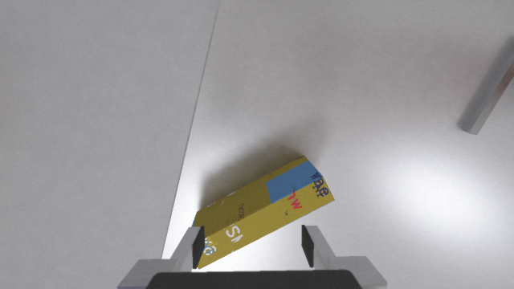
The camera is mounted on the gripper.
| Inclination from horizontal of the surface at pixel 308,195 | 0 degrees |
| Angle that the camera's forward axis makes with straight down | 14 degrees |
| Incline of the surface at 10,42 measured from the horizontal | 0 degrees |
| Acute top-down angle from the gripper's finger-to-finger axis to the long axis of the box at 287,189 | 28 degrees |
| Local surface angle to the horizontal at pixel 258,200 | 90 degrees |
